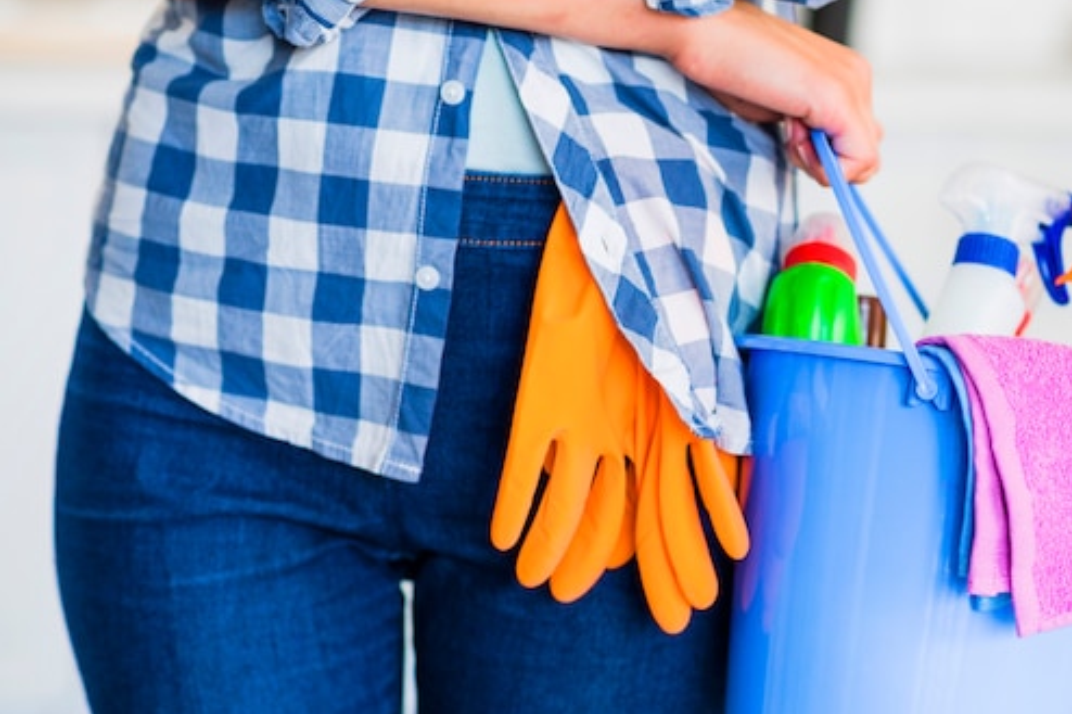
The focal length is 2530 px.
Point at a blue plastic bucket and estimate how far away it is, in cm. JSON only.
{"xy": [890, 576], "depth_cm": 146.7}
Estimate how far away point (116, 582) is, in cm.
152.6
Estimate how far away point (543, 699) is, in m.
1.530
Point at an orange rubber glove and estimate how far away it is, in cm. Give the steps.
Location: (608, 459)
Opposite edges: (552, 224), (669, 632)
Size in the image = sqrt((669 - 552)**2 + (632 - 224)**2) = 424 px
Real size ~ 24.8 cm
Depth = focal length * real size / size in the image = 2530 * 24.8 / 424 = 148.0 cm
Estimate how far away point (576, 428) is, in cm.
146.8
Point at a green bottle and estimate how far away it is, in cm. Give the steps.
Location: (814, 291)
Opposite edges: (810, 339), (827, 215)
Size in the image = sqrt((827 - 810)**2 + (339 - 215)**2) = 125 px
Real size ~ 7.5 cm
Depth = focal length * real size / size in the image = 2530 * 7.5 / 125 = 151.8 cm
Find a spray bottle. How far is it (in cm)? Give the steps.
Location: (1001, 250)
Opposite edges: (975, 333), (1023, 176)
Size in the image = sqrt((1023 - 975)**2 + (333 - 176)**2) = 164 px
Real size ~ 10.3 cm
Depth = focal length * real size / size in the image = 2530 * 10.3 / 164 = 158.9 cm
